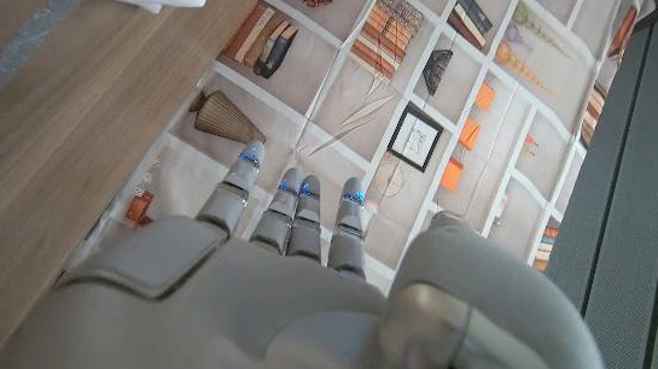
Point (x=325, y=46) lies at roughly 54.4 cm from the camera.
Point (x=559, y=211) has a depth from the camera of 68.6 cm.
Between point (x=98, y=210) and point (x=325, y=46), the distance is 46.9 cm.
